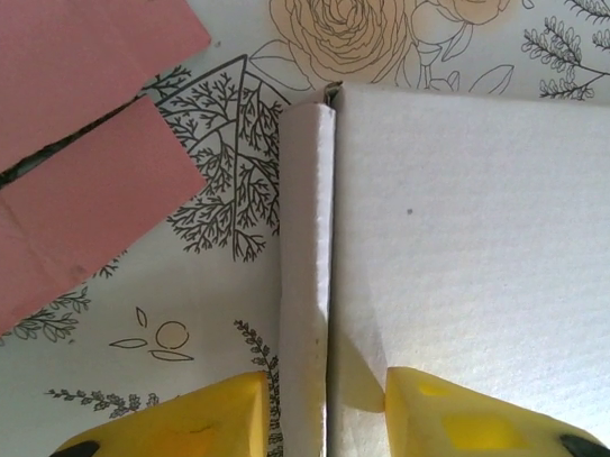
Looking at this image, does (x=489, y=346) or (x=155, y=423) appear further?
(x=489, y=346)

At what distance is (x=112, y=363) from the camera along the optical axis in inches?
4.02

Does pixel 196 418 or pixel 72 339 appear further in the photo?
pixel 72 339

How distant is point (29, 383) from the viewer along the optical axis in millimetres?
97

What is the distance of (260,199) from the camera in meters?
0.108

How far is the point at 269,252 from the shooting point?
0.111 metres

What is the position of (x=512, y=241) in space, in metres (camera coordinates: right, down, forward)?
(0.054, 0.004, 0.112)

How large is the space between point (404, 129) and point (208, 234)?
0.169 ft

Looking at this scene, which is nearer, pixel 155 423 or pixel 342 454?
pixel 155 423

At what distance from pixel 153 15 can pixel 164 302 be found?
6.2 centimetres

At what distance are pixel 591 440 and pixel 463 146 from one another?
0.066 metres

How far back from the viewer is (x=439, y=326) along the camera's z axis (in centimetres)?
10.4

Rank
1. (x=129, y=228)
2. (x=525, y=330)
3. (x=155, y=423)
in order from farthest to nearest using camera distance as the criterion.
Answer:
(x=525, y=330) → (x=129, y=228) → (x=155, y=423)

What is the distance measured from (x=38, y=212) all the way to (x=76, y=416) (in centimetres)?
5.0

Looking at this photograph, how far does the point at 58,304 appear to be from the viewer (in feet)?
0.316

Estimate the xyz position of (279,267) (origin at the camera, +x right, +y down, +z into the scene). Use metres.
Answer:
(-0.007, 0.010, 0.113)

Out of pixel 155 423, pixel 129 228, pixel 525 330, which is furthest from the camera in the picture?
pixel 525 330

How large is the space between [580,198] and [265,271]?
90 millimetres

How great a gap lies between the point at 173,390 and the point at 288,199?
0.055 m

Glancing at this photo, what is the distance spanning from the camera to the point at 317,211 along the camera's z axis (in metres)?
0.090

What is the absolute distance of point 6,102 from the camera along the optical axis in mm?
73

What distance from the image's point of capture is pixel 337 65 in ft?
0.358

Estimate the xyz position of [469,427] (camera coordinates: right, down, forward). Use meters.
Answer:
(0.027, 0.033, 0.070)
